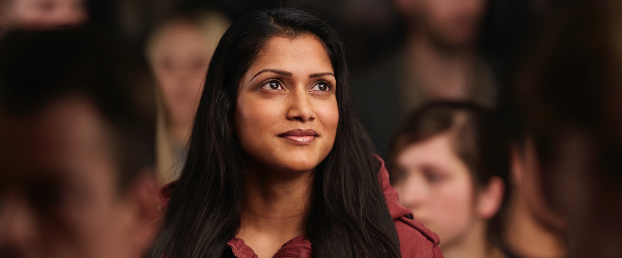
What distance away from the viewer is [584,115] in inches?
218

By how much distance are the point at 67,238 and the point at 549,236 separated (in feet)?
9.84

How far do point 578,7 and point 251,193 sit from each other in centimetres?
348

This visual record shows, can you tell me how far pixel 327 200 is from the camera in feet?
9.27

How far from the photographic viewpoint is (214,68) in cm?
290

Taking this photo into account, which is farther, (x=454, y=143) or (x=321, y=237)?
(x=454, y=143)

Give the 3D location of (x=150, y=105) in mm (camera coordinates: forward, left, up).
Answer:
(6031, 1059, 153)

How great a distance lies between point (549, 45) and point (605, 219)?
1130 millimetres

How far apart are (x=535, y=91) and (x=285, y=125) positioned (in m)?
3.46

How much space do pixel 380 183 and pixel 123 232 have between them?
313cm

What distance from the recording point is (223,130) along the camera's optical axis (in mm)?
2766

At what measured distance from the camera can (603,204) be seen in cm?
539

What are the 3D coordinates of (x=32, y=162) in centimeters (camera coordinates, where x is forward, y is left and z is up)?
(573, 174, -21)

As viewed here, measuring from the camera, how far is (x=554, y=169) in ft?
18.4

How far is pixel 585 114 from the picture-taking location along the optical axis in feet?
18.2

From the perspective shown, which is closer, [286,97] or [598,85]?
[286,97]

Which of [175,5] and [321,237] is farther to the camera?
[175,5]

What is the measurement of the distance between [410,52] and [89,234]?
7.80ft

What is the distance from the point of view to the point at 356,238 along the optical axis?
2.72 meters

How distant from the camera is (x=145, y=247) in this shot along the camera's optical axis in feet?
12.5

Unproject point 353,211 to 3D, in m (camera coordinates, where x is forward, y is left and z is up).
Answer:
(2.80, -0.13, -0.25)
